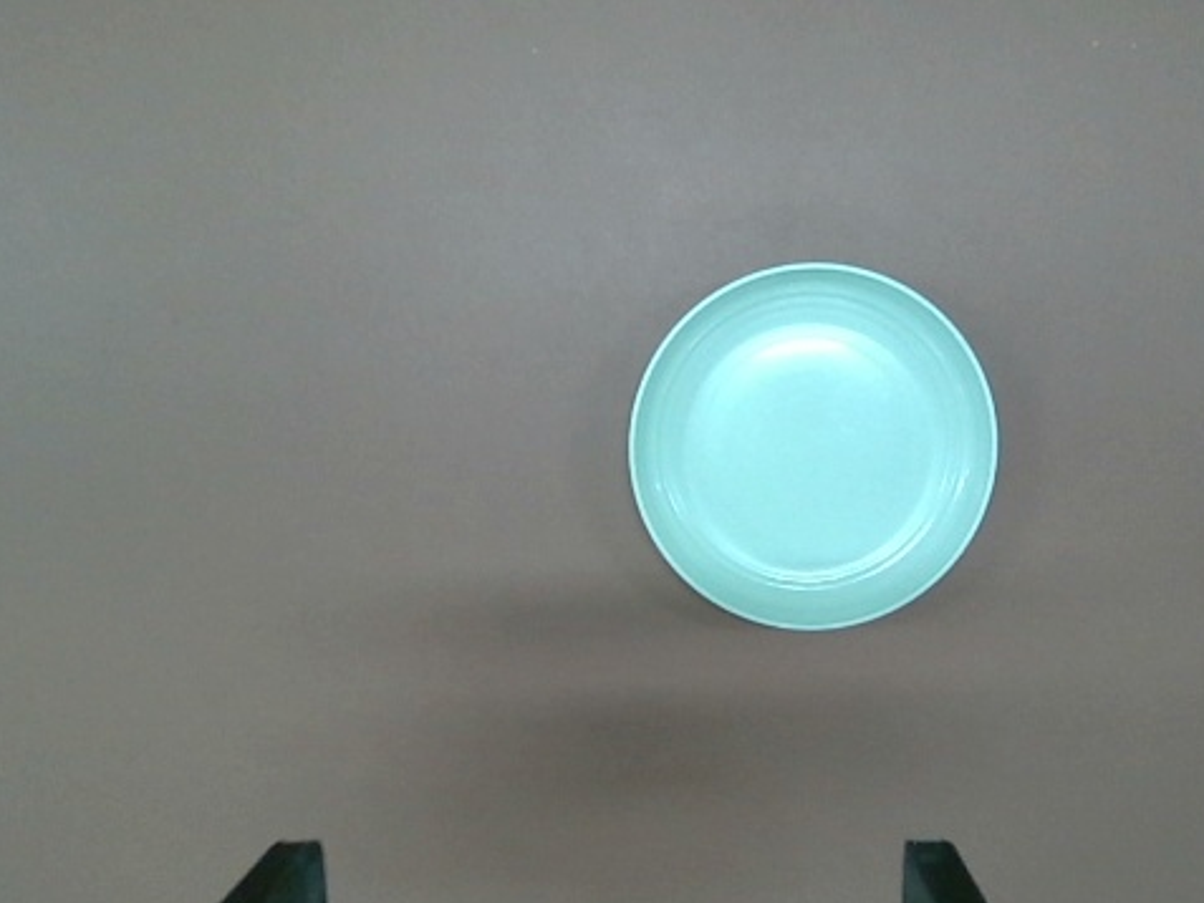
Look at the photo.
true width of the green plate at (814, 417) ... 20 centimetres
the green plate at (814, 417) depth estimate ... 54 centimetres
